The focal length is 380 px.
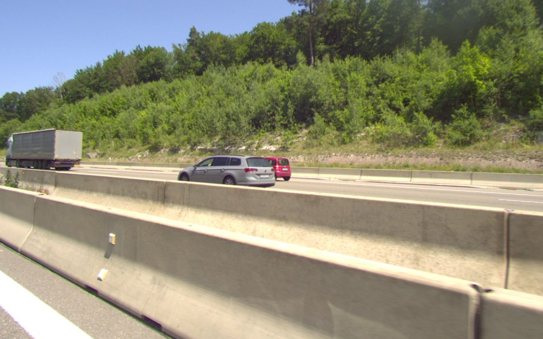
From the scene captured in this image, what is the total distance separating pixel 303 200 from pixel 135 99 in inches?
2757

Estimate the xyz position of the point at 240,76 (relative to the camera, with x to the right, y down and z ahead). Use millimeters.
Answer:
(-4756, -13787, 56816)

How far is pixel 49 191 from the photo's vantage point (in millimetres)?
11793

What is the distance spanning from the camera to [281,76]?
152ft

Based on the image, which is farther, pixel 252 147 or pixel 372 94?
pixel 252 147

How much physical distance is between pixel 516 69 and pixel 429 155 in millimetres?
9821

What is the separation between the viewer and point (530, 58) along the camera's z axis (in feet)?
91.3

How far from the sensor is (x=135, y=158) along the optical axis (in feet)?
187

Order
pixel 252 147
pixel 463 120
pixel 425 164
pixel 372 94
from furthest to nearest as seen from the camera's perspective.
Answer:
1. pixel 252 147
2. pixel 372 94
3. pixel 463 120
4. pixel 425 164

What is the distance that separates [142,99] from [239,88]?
2863 cm

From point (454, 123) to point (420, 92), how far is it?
4144 millimetres

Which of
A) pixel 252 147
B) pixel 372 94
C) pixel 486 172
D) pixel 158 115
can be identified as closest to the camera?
pixel 486 172

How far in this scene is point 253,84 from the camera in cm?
4991

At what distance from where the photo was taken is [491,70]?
3172 cm

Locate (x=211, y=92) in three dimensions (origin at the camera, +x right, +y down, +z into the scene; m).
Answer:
(-8.37, -10.54, 52.36)

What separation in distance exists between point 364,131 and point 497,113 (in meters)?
11.2

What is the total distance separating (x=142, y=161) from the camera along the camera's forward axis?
55.2 metres

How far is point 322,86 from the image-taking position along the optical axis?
41237 millimetres

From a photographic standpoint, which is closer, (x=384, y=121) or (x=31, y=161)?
(x=384, y=121)

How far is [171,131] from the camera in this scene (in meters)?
56.6

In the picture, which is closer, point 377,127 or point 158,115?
point 377,127

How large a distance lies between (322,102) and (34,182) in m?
32.4

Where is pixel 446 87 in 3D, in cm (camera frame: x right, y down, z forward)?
(1439, -658, 3085)
